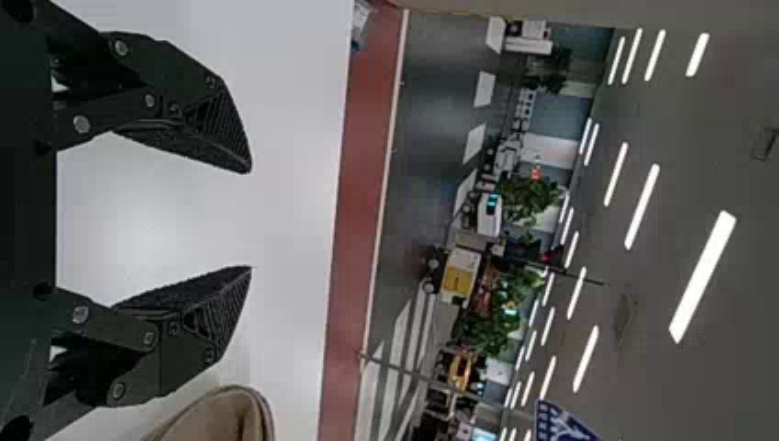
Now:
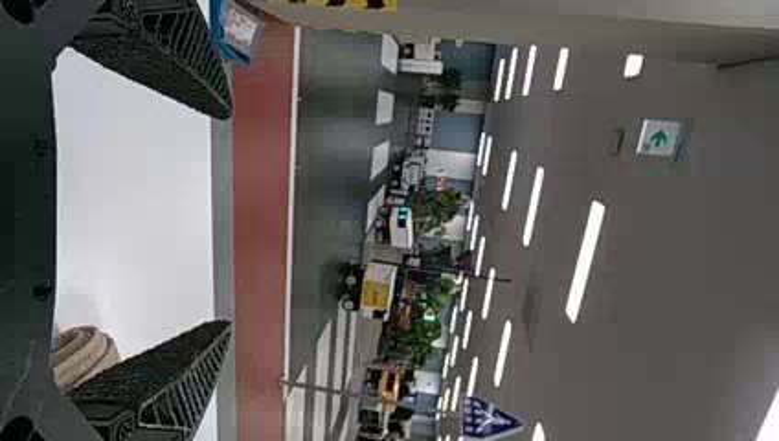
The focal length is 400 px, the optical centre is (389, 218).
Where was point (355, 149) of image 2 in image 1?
[450, 134]
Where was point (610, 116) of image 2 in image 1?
[760, 112]
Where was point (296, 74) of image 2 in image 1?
[401, 59]
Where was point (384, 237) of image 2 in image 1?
[471, 223]
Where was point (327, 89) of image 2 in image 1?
[429, 72]
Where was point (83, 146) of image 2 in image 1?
[244, 201]
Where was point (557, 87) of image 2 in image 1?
[690, 73]
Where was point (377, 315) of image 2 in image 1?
[456, 301]
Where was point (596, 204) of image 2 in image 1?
[724, 216]
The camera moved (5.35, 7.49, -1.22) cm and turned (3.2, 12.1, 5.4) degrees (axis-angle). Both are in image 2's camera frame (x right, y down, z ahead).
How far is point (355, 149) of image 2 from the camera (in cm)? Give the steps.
In image 1: (450, 134)
Lens distortion: small
Corrected for the turn = (450, 134) rotated by (-3.2, -12.1, -5.4) degrees = (358, 156)
Shift in y = 156 - 149 = 7 px, too small to triangulate
Depth ≈ 529.1 cm
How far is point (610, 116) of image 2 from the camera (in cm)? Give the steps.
In image 1: (760, 112)
Lens distortion: small
Corrected for the turn = (760, 112) rotated by (-3.2, -12.1, -5.4) degrees = (615, 124)
Shift in y = 124 - 116 = 8 px, too small to triangulate
Depth ≈ 390.8 cm
